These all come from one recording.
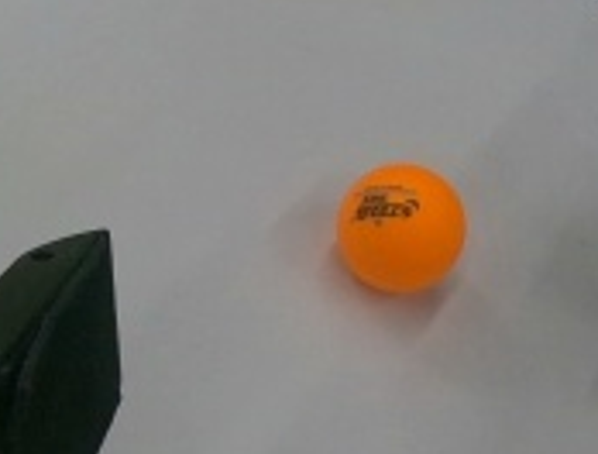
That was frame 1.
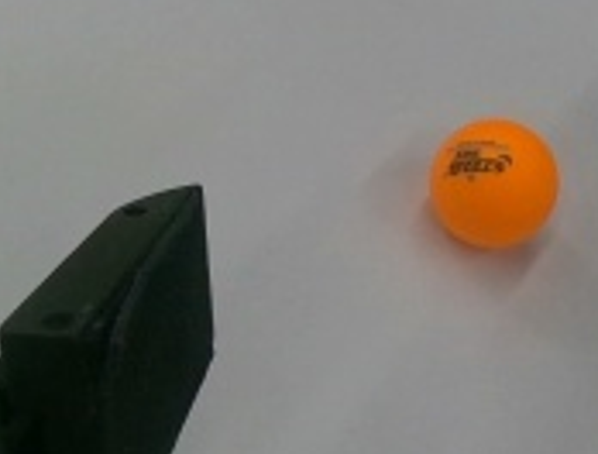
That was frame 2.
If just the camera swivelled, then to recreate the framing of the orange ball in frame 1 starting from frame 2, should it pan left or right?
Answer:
right
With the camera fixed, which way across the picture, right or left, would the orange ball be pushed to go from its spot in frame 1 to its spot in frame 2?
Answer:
right
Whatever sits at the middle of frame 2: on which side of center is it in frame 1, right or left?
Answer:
left
